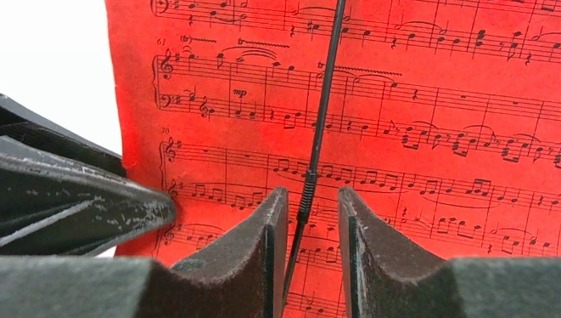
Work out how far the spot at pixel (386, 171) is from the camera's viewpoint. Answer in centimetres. around 15.3 cm
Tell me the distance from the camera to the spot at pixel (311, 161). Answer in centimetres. around 15.3 cm
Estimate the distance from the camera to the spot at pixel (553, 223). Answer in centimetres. around 14.3 cm
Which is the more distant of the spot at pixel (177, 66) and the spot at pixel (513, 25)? the spot at pixel (177, 66)
